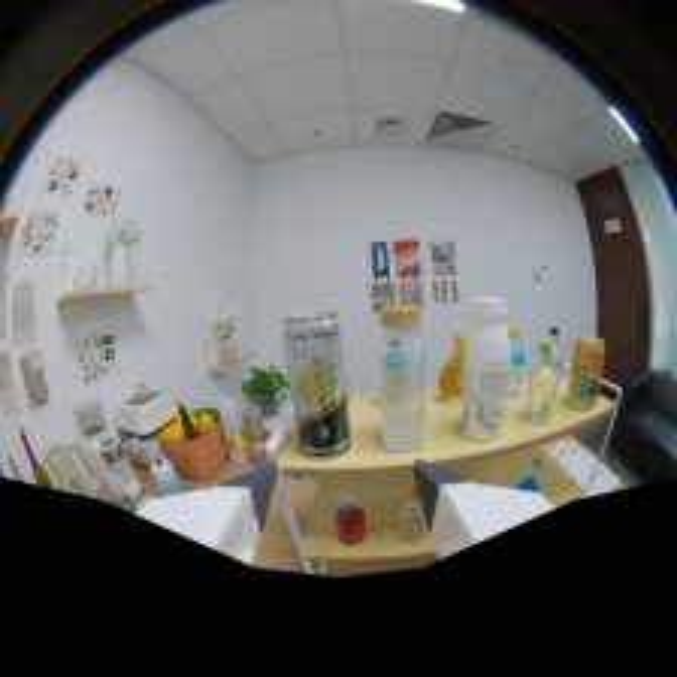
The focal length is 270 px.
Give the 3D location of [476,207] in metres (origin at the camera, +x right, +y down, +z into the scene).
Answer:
(1.163, -1.132, 1.805)

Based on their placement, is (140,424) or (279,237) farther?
(279,237)

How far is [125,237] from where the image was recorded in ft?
2.011

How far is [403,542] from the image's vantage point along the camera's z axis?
0.903ft

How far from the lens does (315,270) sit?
2025 mm

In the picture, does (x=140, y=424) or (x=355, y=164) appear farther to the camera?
(x=355, y=164)

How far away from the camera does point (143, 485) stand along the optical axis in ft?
1.814

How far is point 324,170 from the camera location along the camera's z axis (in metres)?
1.881

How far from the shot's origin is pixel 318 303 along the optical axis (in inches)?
81.34

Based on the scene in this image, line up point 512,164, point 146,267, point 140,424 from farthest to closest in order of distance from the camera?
point 512,164 > point 146,267 > point 140,424

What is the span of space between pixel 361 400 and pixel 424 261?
1.799 metres

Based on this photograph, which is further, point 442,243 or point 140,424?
point 442,243

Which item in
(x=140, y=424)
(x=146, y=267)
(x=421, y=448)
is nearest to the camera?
(x=421, y=448)

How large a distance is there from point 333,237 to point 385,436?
1946 mm

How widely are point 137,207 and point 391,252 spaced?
1.741 metres

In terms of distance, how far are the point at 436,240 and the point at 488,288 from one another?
587 millimetres

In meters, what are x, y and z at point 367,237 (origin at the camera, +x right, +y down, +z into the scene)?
(0.222, -0.805, 1.944)

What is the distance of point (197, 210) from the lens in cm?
121.0

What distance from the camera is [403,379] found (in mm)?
233

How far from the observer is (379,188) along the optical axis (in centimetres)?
186.7

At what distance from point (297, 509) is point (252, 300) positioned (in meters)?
1.735

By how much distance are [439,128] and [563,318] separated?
2.073 metres

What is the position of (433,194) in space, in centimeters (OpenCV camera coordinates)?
(77.9, -119.5, 183.0)
